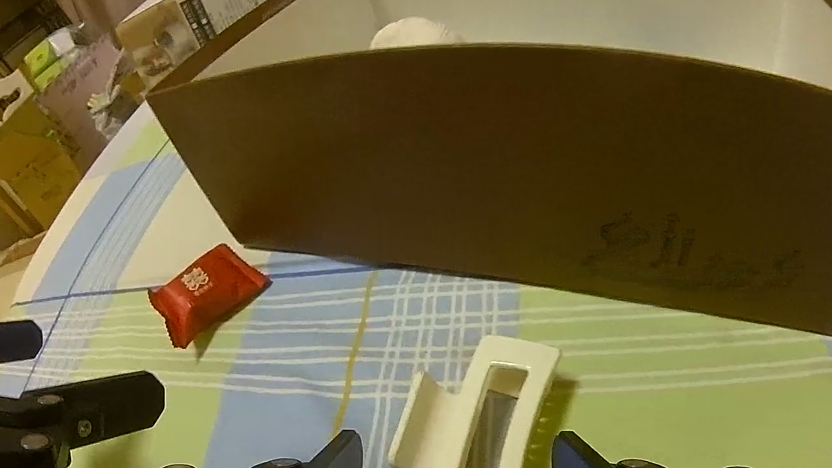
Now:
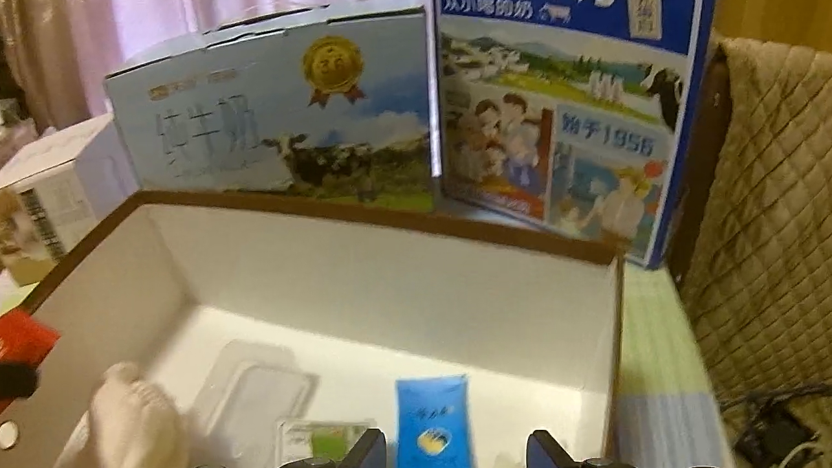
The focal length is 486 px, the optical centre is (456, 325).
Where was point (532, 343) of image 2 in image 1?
[731, 33]
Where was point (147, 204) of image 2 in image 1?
out of view
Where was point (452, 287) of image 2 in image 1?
out of view
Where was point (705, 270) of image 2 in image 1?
hidden
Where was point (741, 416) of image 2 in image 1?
out of view
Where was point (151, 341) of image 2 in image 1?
hidden
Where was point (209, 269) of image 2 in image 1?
[430, 8]
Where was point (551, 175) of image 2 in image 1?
out of view
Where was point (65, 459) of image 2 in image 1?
hidden
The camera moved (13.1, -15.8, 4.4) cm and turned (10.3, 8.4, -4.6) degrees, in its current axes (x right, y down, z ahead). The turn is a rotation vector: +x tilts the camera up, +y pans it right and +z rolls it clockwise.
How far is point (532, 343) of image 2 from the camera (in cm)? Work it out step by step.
Match in image 1: (731, 33)
Lens distortion: too large to triangulate
Depth ≈ 28.4 cm
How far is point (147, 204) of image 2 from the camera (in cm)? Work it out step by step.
Match in image 1: out of view, so can't triangulate
Depth ≈ 30.0 cm
